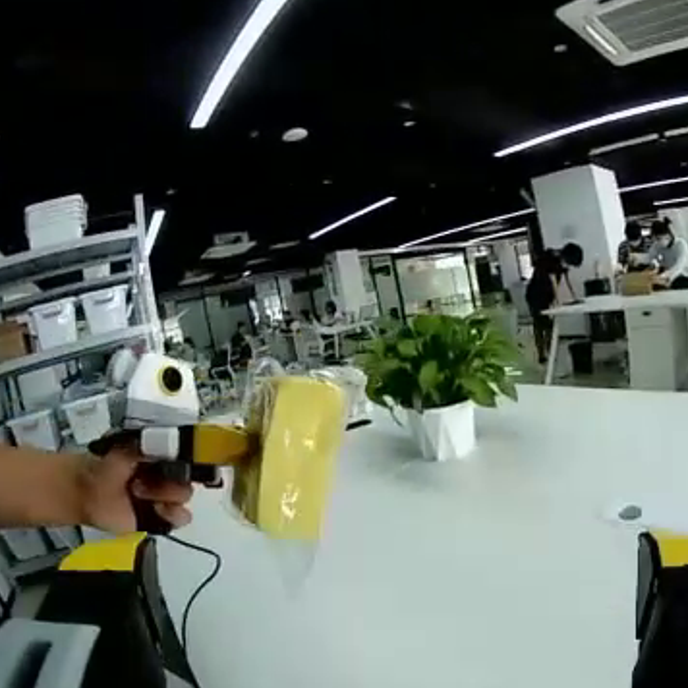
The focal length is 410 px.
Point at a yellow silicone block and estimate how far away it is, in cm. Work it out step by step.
Position in the image: (285, 480)
Edges: (258, 449), (333, 466)
Apparent size = sqrt((333 - 258)**2 + (466 - 449)**2) = 77 px
Physical size ~ 4.1 cm
Distance = focal length * physical size / apparent size = 410 * 4.1 / 77 = 21.8 cm
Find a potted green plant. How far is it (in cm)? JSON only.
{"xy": [435, 368], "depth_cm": 77.5}
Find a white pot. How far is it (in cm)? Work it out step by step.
Position in the image: (443, 431)
Edges: (414, 438), (475, 427)
Apparent size = sqrt((475 - 414)**2 + (438 - 427)**2) = 62 px
Physical size ~ 13.7 cm
Distance = focal length * physical size / apparent size = 410 * 13.7 / 62 = 90.6 cm
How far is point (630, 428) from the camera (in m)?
0.831
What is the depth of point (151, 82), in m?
1.927
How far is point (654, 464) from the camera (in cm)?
64.6
